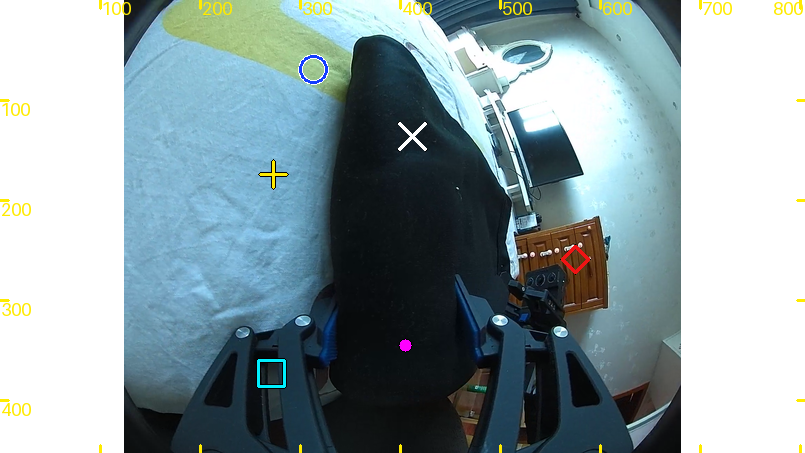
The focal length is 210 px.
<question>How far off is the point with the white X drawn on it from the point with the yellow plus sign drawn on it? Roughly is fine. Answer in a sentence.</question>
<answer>It comes to 8 centimeters.</answer>
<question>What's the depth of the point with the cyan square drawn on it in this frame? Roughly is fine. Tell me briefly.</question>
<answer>Somewhere near 7 centimeters.</answer>
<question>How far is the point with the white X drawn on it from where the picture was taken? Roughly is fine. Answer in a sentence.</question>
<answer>I'd say 12 centimeters.</answer>
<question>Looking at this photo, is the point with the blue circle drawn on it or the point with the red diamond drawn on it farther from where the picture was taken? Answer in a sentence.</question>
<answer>The point with the red diamond drawn on it.</answer>
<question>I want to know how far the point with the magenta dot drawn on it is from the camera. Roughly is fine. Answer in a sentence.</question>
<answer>It's 8 centimeters away.</answer>
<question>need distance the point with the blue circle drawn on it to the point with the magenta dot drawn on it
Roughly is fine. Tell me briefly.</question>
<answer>About 19 centimeters.</answer>
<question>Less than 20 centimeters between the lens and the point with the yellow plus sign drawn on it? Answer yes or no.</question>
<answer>yes</answer>
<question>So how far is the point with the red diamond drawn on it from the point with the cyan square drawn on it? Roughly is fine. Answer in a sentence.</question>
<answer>The distance is about 164 centimeters.</answer>
